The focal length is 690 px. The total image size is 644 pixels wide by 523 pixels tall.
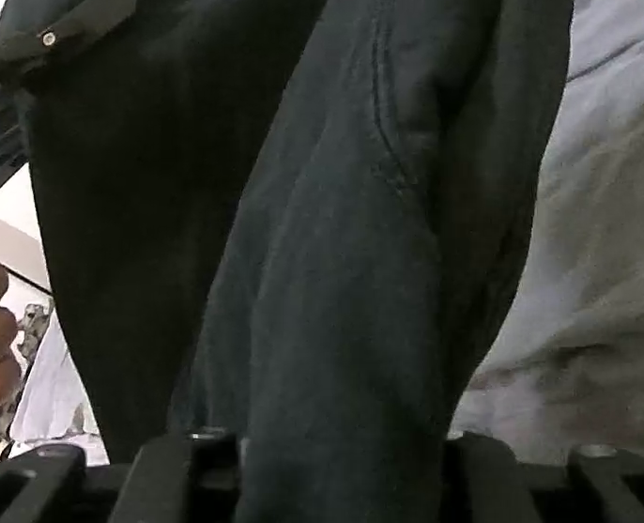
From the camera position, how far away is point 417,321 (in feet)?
0.297

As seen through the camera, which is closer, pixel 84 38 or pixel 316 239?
pixel 316 239

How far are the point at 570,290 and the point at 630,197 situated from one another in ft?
0.131

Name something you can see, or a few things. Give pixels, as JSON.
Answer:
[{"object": "black garment", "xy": [336, 133]}]

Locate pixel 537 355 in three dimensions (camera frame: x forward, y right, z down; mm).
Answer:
(245, 78, 34)

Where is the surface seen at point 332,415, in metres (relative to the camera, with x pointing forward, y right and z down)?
(0.088, 0.001, 0.020)

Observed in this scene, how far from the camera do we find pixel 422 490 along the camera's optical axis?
0.084 metres

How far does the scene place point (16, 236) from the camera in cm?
230.3

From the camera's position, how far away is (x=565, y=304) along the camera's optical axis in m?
0.241

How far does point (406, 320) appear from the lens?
3.57 inches

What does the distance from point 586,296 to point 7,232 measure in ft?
7.854

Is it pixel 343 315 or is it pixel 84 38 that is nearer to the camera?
pixel 343 315

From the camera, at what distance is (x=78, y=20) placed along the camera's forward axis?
215 millimetres

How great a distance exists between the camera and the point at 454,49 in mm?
110

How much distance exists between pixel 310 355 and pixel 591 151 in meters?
0.201

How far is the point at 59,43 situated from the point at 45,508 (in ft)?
0.587

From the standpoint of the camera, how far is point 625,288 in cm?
22.0
